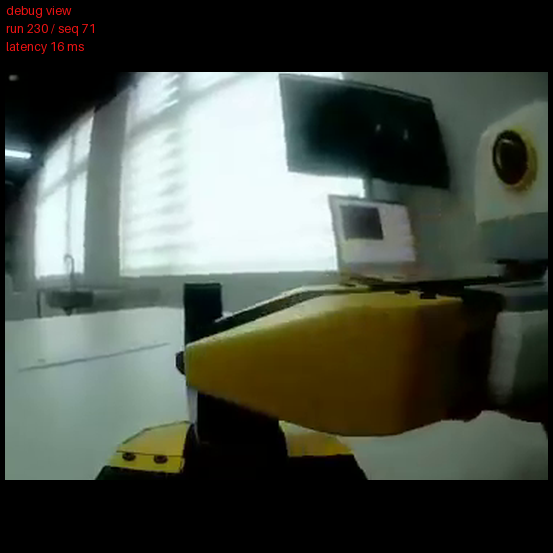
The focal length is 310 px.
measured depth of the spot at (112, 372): 1.2 ft
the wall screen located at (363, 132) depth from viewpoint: 3.0 ft
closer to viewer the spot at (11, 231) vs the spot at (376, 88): the spot at (376, 88)
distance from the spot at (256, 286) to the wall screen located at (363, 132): 2.9 ft
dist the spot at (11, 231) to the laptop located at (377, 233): 17.2 ft
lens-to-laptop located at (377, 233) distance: 3.3 ft
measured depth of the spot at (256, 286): 5.0 ft
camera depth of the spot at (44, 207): 9.5 ft
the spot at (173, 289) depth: 5.9 ft
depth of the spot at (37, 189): 10.0 ft
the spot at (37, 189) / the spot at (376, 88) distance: 13.4 ft
